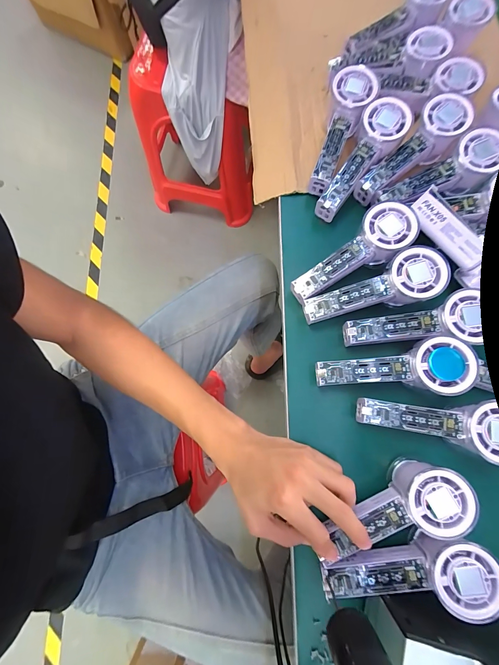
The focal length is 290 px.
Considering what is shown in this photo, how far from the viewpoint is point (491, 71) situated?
44.6cm

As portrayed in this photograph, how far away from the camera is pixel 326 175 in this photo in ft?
1.17

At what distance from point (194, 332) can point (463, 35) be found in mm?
556

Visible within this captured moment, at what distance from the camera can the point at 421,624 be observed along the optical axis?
0.761ft

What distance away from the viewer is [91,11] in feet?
4.47

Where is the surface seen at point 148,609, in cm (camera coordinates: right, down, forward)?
(-14.7, 40.3, 42.5)

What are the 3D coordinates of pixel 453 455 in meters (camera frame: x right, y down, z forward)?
(0.222, 0.133, 0.317)

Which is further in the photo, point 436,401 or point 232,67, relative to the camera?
point 232,67

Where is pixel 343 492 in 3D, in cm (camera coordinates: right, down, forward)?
(8.5, 14.5, 26.4)

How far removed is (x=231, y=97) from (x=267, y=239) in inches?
22.81

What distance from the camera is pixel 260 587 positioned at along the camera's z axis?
19.91 inches

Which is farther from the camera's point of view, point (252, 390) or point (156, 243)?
point (156, 243)

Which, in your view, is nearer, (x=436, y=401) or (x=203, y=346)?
(x=436, y=401)

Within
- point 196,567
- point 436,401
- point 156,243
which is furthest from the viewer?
point 156,243

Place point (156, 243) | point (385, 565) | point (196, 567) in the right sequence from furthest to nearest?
point (156, 243), point (196, 567), point (385, 565)

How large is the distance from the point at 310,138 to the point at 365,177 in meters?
0.11

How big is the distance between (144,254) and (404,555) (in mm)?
1464

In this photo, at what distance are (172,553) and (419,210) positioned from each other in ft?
1.91

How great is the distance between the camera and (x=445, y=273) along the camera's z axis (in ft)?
0.99

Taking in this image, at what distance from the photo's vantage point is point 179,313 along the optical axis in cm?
51.7

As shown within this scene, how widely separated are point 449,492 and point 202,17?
976mm

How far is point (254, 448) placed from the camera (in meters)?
0.30

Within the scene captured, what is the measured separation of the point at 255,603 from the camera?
1.574ft
